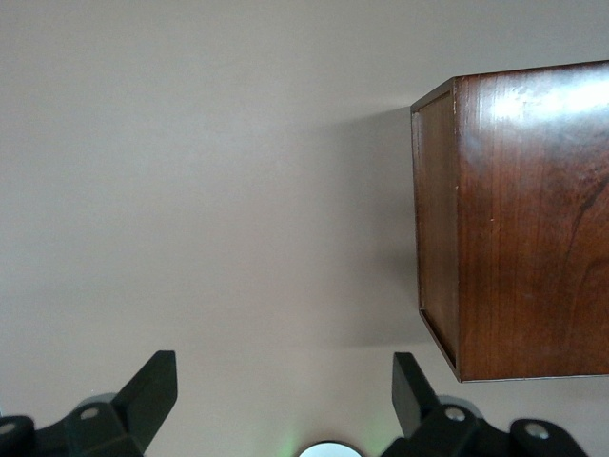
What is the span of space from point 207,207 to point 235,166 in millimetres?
85

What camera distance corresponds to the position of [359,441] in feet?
2.274

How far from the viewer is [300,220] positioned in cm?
62.1

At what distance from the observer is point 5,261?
669 millimetres

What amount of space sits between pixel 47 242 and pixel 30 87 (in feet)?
0.865

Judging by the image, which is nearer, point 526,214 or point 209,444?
point 526,214

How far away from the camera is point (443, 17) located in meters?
0.549

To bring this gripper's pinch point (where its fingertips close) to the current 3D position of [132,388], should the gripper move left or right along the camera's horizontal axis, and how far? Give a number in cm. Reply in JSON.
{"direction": "left", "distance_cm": 4.9}

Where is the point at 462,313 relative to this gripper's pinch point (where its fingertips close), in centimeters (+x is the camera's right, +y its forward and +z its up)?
(18.6, 25.1, -2.9)

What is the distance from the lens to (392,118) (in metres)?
0.580

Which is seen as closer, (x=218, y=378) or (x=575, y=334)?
(x=575, y=334)

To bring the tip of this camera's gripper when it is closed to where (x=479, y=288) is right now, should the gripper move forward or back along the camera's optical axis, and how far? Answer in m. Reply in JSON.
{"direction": "forward", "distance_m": 0.245}

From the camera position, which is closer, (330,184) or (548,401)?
(330,184)

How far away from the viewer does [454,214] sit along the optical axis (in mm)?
403

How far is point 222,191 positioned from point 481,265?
41.2 cm

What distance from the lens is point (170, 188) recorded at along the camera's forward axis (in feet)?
2.051

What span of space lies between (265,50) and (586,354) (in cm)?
59.3

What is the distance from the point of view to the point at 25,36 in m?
0.593

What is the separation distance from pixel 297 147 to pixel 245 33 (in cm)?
19.1

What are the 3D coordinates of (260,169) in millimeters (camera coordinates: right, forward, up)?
(-78, 610, 104)

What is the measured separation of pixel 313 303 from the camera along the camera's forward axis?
647 millimetres

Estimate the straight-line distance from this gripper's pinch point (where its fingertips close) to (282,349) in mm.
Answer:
526

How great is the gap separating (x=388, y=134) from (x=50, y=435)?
1.841 feet

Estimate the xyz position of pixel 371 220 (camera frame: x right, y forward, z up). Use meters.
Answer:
(0.106, 0.613, 0.020)

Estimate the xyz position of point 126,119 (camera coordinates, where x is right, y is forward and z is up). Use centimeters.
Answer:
(-30.1, 60.8, 18.8)

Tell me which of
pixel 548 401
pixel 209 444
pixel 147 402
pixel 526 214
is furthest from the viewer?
pixel 209 444

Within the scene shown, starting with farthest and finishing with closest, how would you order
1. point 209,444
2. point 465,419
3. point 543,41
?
point 209,444 → point 543,41 → point 465,419
